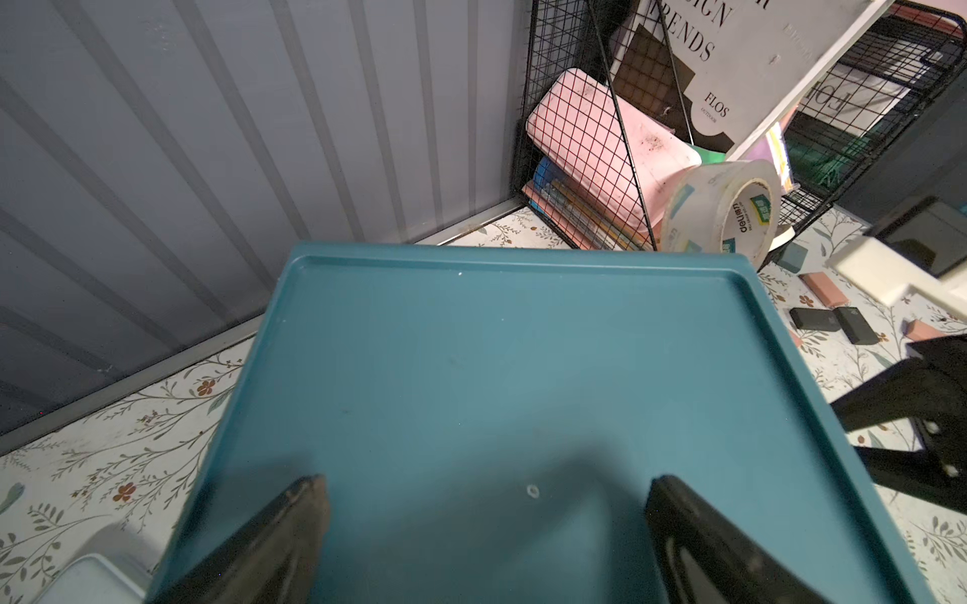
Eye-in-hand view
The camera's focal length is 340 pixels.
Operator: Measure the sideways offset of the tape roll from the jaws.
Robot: right by 0.212 metres
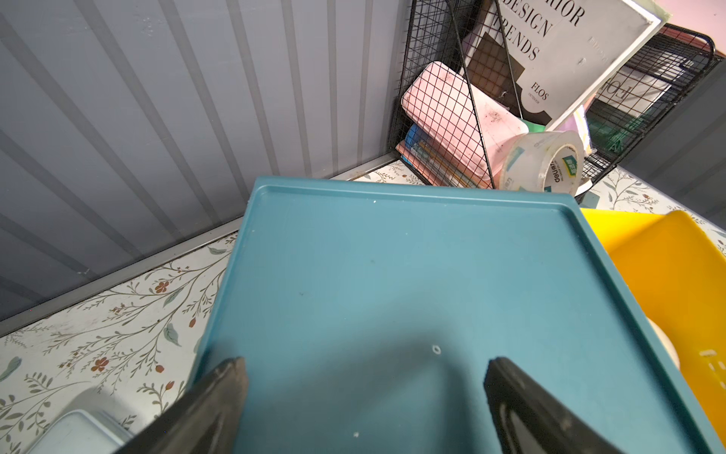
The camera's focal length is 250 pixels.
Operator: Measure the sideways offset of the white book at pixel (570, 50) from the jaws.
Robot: right by 0.239 metres
